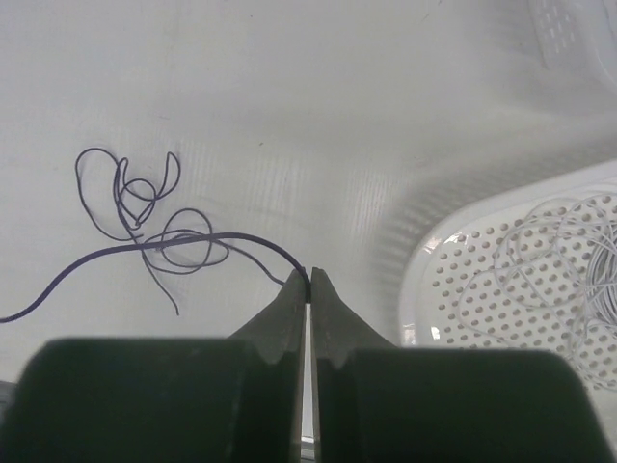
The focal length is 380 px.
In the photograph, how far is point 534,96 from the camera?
29.8 centimetres

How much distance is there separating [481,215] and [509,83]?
0.457 feet

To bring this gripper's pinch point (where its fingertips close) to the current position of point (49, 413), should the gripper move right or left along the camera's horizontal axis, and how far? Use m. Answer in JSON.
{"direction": "left", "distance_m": 0.019}

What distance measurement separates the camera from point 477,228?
311 mm

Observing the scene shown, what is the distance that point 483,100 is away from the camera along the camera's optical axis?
0.30 m

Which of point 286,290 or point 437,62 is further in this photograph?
point 437,62

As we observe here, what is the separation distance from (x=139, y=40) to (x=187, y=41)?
0.133ft

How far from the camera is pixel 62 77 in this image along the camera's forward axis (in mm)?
315

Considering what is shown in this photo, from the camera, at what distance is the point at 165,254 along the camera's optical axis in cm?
33.1

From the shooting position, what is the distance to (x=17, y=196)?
330 millimetres

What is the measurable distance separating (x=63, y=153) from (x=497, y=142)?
1.207ft

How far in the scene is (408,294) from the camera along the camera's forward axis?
0.778ft

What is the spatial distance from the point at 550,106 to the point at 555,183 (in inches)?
4.35

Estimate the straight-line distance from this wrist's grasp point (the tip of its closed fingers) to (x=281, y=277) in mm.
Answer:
181

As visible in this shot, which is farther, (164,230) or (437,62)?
(164,230)

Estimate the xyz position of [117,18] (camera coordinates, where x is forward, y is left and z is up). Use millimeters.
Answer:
(306, 158, 179)

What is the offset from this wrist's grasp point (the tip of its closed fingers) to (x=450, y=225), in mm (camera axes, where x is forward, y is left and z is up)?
(82, -88, 24)

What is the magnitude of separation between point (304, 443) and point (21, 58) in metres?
0.39

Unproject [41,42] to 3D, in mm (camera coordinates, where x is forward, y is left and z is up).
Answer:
(312, 224, 162)

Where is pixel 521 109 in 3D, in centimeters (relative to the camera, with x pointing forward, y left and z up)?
(30.0, -17.0, 10.2)

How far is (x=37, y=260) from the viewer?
1.107 feet

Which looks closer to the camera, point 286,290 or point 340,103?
point 286,290

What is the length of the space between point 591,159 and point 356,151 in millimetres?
190

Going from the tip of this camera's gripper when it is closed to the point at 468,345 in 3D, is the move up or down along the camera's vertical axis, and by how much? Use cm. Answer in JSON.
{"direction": "down", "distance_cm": 7.8}

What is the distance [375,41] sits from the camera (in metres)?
0.30
